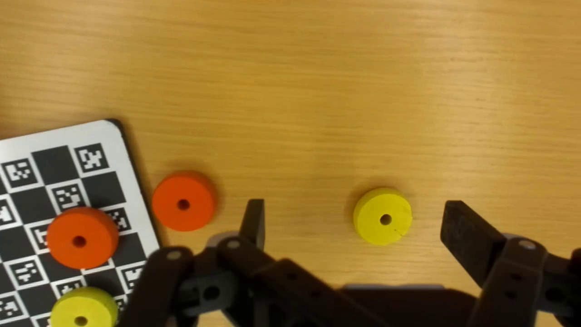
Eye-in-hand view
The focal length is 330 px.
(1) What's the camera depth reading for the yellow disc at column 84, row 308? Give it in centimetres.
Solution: 20.3 cm
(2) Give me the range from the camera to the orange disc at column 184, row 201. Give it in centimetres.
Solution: 20.3 cm
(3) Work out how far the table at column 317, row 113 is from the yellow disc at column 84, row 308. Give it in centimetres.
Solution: 18.5 cm
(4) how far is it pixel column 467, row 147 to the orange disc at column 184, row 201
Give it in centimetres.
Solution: 17.8 cm
